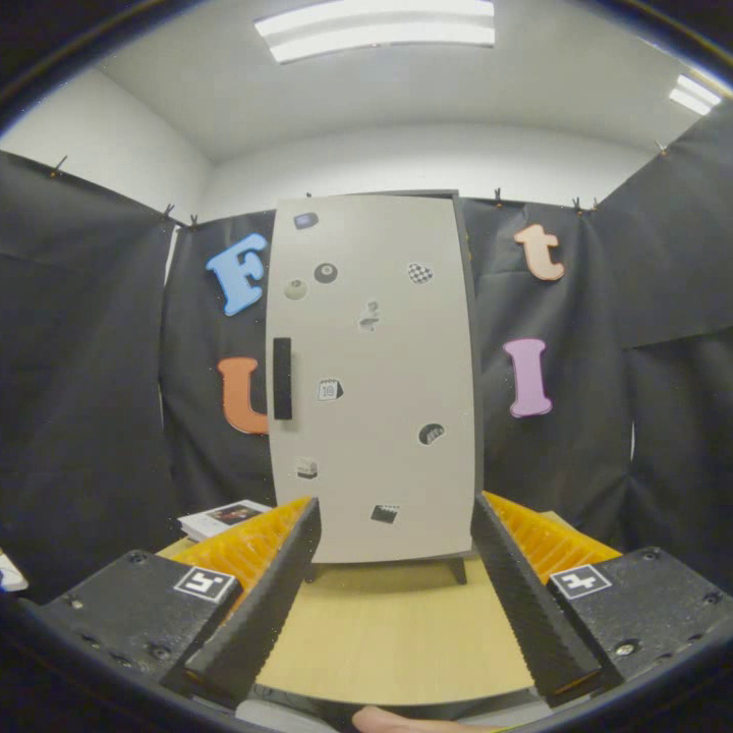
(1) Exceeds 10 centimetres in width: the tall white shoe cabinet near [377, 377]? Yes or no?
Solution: yes
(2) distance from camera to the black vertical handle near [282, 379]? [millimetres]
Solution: About 431 millimetres.
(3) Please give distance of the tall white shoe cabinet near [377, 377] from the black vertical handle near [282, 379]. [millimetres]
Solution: I'd say 129 millimetres.
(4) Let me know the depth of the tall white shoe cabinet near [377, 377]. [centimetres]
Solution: Close to 43.8 centimetres.
